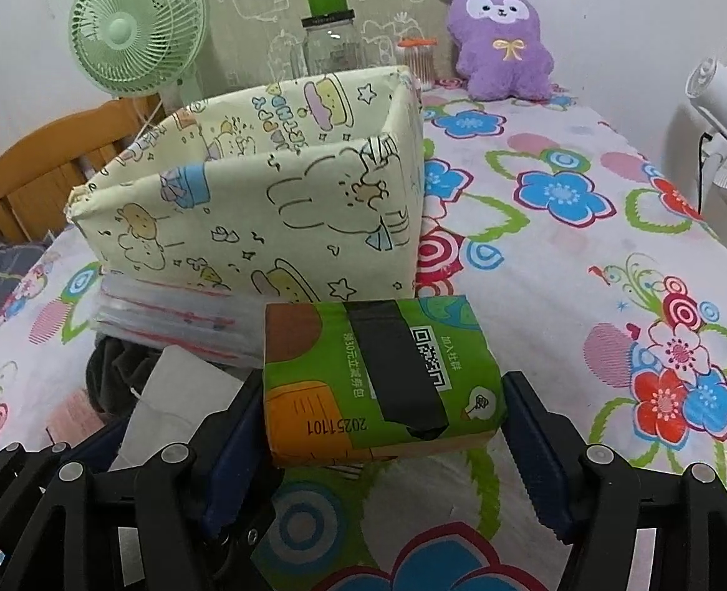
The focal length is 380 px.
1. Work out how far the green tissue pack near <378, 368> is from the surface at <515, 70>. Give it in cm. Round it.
Approximately 47 centimeters.
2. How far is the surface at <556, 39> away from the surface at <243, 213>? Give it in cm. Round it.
Approximately 62 centimeters.
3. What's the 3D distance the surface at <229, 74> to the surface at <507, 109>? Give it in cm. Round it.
Approximately 48 centimeters.
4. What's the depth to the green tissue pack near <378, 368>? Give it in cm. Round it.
Approximately 11 centimeters.
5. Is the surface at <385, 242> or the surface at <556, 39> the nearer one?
The surface at <385, 242>.
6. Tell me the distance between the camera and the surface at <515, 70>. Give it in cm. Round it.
Approximately 41 centimeters.
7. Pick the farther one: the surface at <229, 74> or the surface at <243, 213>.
The surface at <229, 74>.
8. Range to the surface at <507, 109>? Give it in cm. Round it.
Approximately 41 centimeters.
